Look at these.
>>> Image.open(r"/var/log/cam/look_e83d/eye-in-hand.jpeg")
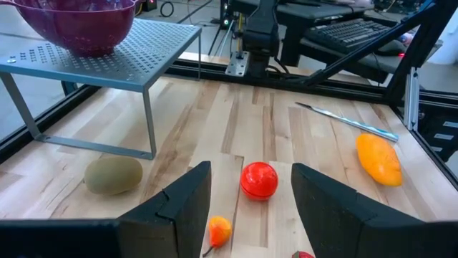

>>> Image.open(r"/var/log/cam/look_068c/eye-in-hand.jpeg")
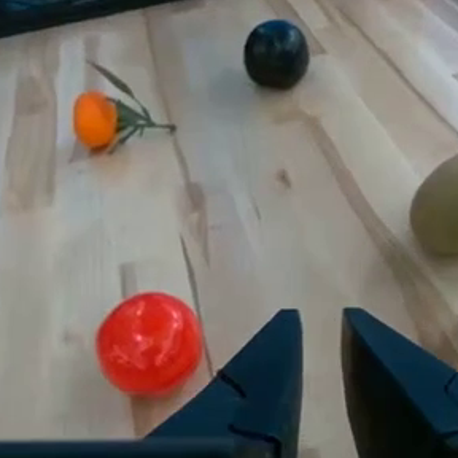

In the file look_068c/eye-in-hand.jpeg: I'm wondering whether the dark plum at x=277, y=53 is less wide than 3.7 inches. Yes.
